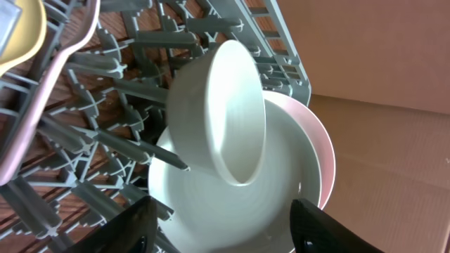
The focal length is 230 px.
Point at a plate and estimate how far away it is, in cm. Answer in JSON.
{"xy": [230, 218], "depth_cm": 24.9}
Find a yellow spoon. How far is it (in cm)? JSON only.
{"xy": [25, 42], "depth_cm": 14.6}
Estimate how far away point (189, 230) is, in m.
0.252
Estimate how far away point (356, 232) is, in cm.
63.0
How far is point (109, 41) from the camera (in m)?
0.200
